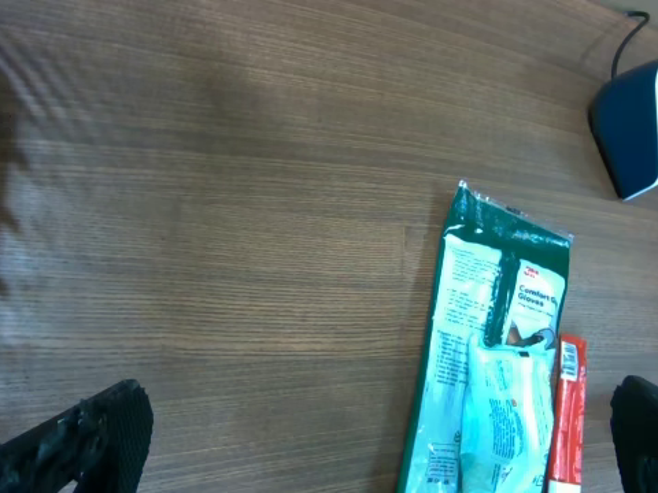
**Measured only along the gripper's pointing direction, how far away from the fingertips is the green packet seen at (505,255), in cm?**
26.0 centimetres

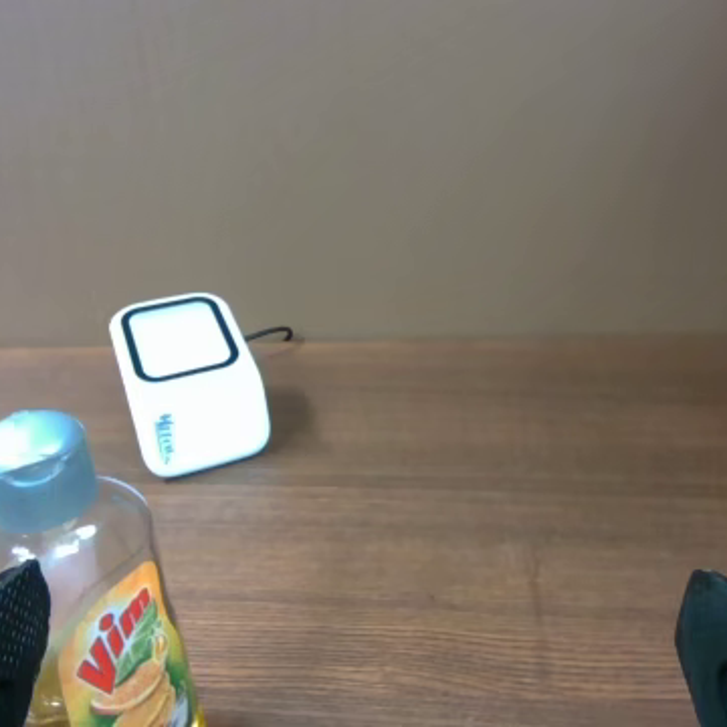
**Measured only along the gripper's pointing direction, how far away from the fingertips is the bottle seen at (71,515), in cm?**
8.2 centimetres

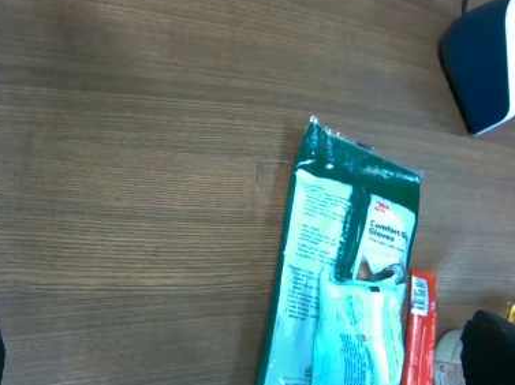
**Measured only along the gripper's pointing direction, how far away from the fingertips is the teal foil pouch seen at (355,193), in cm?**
25.9 centimetres

